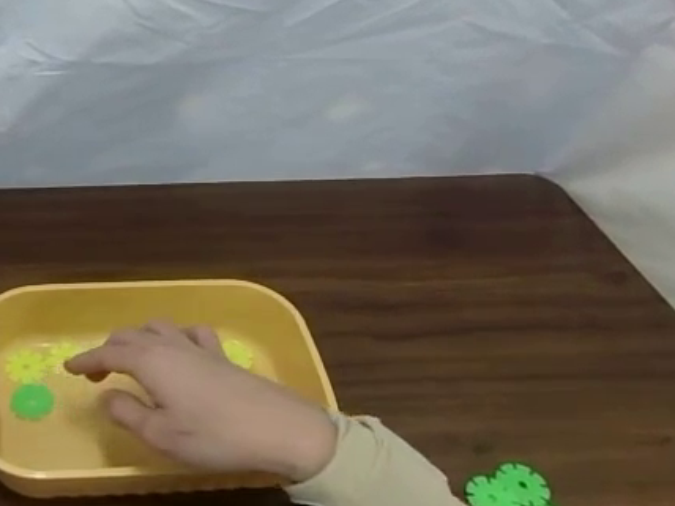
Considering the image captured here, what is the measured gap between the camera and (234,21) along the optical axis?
564 millimetres

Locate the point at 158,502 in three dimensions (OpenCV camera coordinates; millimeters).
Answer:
(-115, 185, 497)

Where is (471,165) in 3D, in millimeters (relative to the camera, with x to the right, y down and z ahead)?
(132, -103, 851)

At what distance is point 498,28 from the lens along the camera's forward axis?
26.63 inches

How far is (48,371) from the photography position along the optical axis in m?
0.539

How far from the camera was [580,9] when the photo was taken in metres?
0.683

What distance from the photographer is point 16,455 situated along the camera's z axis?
1.596ft

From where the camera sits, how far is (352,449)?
39.9 centimetres

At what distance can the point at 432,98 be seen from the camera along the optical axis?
29.01 inches

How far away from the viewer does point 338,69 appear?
660mm

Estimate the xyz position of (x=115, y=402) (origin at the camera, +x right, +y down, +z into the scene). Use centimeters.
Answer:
(-12.6, 10.1, 43.0)

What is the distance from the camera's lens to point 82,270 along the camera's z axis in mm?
611
